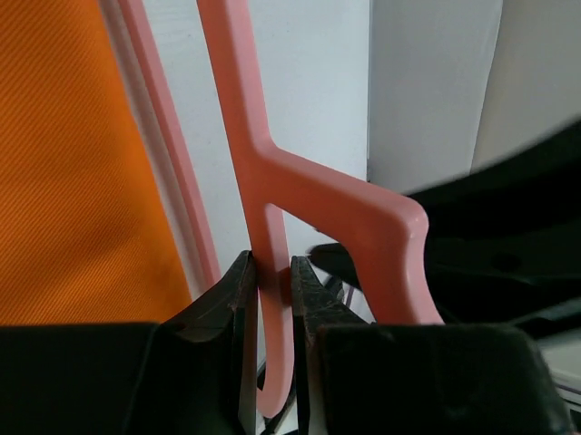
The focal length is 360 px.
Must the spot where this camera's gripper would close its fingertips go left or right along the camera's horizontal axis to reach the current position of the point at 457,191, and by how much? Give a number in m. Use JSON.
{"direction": "right", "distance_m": 0.077}

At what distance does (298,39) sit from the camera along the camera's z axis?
0.977 feet

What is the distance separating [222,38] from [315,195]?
0.157 ft

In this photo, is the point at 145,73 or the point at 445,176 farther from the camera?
the point at 445,176

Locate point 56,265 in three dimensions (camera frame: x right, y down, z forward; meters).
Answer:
(-0.097, 0.018, 0.145)

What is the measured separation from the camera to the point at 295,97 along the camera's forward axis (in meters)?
0.311

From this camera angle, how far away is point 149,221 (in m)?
0.181

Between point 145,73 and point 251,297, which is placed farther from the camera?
point 145,73

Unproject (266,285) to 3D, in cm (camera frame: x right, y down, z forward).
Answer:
(-0.8, 1.9, 10.8)

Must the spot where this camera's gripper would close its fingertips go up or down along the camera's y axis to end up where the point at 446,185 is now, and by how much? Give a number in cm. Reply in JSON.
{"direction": "up", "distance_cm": 3.3}

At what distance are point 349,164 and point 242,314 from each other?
1.282 ft

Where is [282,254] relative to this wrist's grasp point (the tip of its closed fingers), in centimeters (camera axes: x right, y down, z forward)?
(0.2, -0.5, -2.8)

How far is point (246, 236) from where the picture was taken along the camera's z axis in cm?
28.3

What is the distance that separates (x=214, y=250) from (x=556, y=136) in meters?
0.202

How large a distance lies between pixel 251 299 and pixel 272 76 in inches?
8.88

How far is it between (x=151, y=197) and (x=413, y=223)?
0.456ft

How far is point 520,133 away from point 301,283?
1.859 feet

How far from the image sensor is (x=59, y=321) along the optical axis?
0.494ft

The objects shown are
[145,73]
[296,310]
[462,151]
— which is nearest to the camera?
[296,310]

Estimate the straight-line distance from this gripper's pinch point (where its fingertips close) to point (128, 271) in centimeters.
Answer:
8.2

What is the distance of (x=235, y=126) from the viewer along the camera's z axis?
10.2 centimetres

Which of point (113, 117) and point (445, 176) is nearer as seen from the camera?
point (113, 117)

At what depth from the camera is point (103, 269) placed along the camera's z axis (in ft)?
0.540

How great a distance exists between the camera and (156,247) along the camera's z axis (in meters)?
0.189

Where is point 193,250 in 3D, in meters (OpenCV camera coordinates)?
(-0.066, 0.019, 0.236)

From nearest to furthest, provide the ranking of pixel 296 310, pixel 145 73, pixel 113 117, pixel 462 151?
pixel 296 310 < pixel 113 117 < pixel 145 73 < pixel 462 151

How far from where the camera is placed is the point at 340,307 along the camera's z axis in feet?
0.291
